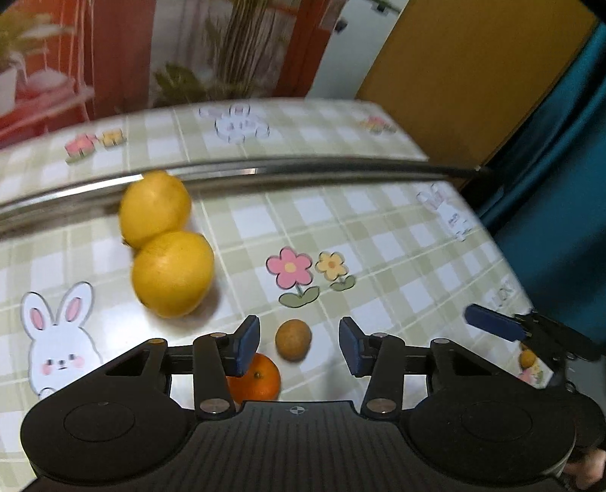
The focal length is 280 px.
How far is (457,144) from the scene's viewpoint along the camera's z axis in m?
0.46

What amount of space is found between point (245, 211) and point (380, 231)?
13.5cm

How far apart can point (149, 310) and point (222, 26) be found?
0.48m

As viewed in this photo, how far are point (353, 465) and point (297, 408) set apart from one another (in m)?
0.02

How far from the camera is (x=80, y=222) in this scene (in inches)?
7.02

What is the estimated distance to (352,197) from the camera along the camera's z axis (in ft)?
0.96

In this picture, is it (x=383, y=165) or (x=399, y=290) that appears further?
(x=383, y=165)

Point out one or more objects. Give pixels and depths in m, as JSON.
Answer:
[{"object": "small brown fruit", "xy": [294, 340], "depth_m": 0.166}]

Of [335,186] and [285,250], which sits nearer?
[285,250]

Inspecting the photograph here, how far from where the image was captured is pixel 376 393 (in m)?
0.06

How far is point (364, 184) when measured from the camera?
31.2 cm

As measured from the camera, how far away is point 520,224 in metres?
0.41

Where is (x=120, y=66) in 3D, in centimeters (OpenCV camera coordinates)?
(-30.2, -31.6, 32.7)

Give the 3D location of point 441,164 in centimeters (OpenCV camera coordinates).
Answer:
(22.0, -13.5, 37.8)

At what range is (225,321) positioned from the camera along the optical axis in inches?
7.25

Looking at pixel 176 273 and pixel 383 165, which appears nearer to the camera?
pixel 176 273

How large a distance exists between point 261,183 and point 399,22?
41.7 centimetres

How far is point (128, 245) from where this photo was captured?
18.5 cm
